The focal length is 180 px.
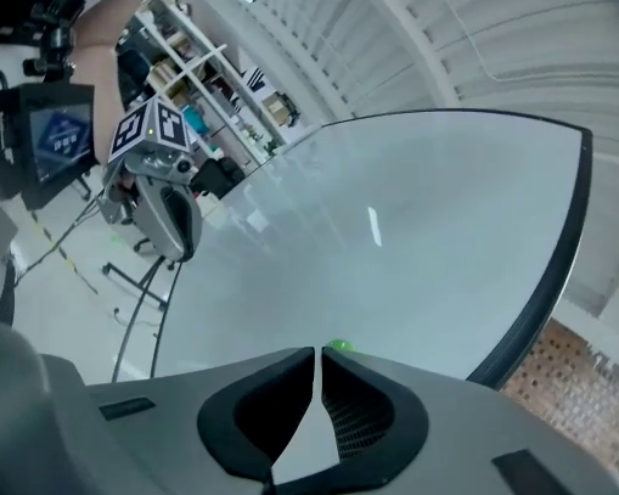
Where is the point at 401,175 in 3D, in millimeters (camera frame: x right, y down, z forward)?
(151, -120, 272)

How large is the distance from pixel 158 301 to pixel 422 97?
10.175ft

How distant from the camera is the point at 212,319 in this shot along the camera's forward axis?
29.2 centimetres

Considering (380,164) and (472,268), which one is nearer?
(472,268)

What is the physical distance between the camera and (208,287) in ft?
1.237

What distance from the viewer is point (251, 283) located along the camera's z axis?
297 mm

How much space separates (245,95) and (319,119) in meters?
1.289

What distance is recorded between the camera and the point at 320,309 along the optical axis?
19.2 centimetres

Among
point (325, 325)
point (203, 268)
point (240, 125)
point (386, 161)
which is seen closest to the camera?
point (325, 325)

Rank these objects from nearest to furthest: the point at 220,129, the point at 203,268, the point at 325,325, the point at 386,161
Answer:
1. the point at 325,325
2. the point at 386,161
3. the point at 203,268
4. the point at 220,129

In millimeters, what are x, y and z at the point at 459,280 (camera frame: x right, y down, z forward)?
(129, 28, 130)

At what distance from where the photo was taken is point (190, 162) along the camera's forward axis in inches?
7.83

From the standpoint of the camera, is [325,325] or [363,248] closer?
[325,325]

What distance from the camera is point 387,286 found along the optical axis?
167 mm

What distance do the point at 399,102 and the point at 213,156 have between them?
238.1 cm

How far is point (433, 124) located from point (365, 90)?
2.402 m

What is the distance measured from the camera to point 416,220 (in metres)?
0.199

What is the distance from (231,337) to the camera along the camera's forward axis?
23.6cm

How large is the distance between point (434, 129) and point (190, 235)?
498mm

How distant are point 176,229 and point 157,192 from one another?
49 mm

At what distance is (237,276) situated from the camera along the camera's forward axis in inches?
13.23

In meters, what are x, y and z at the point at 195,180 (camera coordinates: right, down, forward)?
(-1.295, -0.759, 1.853)

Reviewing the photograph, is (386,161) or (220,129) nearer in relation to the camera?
(386,161)
